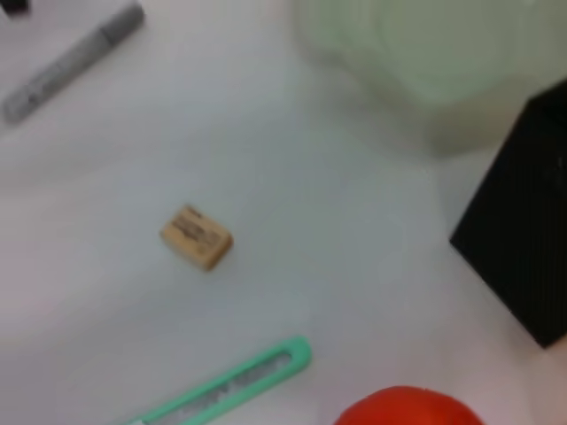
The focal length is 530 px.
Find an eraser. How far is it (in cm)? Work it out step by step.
Position in the image: (197, 237)
Endpoints: (171, 219), (223, 256)
Span in the image = √((223 − 171)² + (256 − 219)²) = 64 px
Real span ≈ 3.4 cm
Distance from the camera = focal length × real span ÷ span in the image = 530 × 3.4 ÷ 64 = 28.2 cm
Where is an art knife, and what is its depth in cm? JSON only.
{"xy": [226, 385], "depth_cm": 25.7}
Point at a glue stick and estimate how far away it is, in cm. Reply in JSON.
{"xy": [72, 62], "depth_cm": 34.3}
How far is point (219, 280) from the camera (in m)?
0.285
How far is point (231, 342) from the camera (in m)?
0.269
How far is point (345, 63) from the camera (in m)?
0.359
